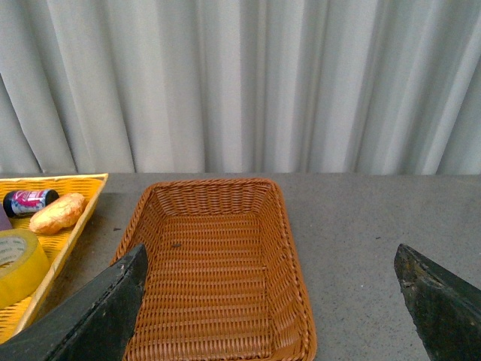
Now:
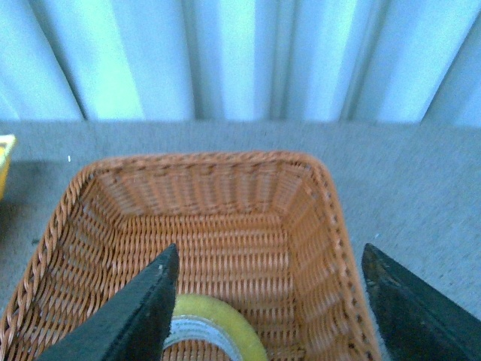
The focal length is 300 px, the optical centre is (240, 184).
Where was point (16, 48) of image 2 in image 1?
[111, 129]
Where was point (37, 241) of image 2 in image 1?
[117, 228]
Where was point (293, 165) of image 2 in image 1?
[261, 185]
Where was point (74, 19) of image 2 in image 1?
[145, 114]
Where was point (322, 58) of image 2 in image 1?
[280, 135]
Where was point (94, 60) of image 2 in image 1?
[151, 135]
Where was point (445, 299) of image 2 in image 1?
on the gripper
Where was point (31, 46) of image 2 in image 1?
[119, 127]
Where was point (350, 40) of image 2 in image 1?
[295, 125]
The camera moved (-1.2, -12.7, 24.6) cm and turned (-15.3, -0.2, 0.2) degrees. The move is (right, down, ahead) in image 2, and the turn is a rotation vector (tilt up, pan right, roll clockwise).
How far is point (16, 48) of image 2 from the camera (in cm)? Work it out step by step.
Same point in image 1: (111, 129)
Lens distortion: small
Corrected for the turn = (111, 129) rotated by (15.3, 0.2, -0.2) degrees = (100, 40)
Parallax in x = 100 − 16 = 84 px
Pixels from centre = 100 − 240 = -140 px
Depth = (focal length × move right − pixels from centre × move ahead) / parallax = (300 × (-1.2) − (-140) × 24.6) / 84 = (-360 − (-3444)) / 84 = 3084 / 84 = 36.7 cm
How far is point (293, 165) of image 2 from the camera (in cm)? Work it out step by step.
Same point in image 1: (261, 185)
Lens distortion: small
Corrected for the turn = (261, 185) rotated by (15.3, 0.2, -0.2) degrees = (263, 103)
Parallax in y = 103 − 165 = -62 px
Pixels from centre = 103 − 184 = -81 px
Depth = (focal length × move down − pixels from centre × move ahead) / parallax = (300 × (-12.7) − (-81) × 24.6) / (-62) = (-3810 − (-1992.6)) / (-62) = -1817.4 / (-62) = 29.3 cm
